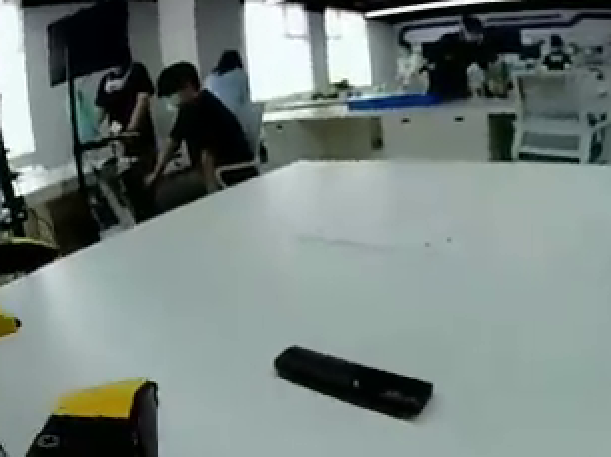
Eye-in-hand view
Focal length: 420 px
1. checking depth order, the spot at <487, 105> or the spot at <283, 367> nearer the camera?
the spot at <283, 367>
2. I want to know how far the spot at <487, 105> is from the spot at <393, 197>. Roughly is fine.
2236 mm
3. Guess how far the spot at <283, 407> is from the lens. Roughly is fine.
349 mm
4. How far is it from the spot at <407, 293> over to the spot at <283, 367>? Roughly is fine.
190 mm
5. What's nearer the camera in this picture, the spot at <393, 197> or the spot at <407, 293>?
the spot at <407, 293>
